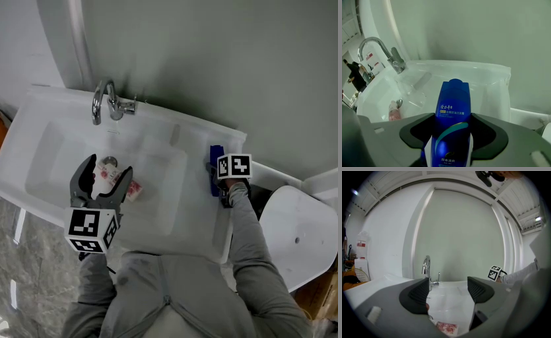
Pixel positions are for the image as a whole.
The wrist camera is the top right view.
the blue bottle @ (x=451, y=120) distance from the surface at (x=480, y=71) - 143 mm
closest to lens, the surface at (x=507, y=60) or the blue bottle @ (x=451, y=120) - the blue bottle @ (x=451, y=120)
distance from the surface at (x=457, y=76) to the surface at (x=507, y=60) - 239 mm
distance between the surface at (x=426, y=71) and the surface at (x=445, y=34) - 200 mm
more distant: the surface at (x=480, y=71) or the surface at (x=398, y=77) - the surface at (x=398, y=77)
